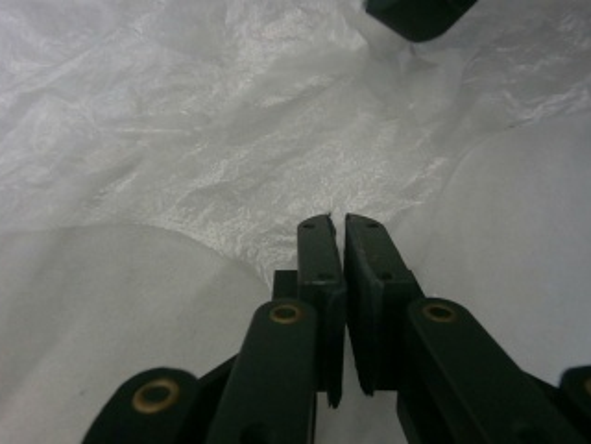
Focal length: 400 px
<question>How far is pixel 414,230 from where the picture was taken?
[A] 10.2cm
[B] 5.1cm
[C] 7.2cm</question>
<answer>A</answer>
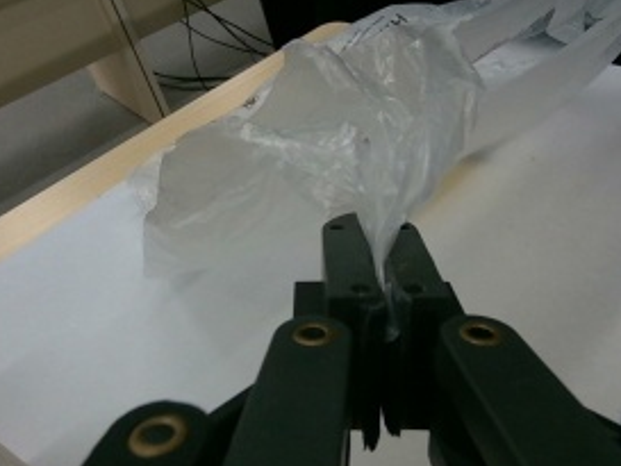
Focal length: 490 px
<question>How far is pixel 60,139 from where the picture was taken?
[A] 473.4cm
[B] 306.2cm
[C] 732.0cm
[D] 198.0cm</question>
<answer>D</answer>
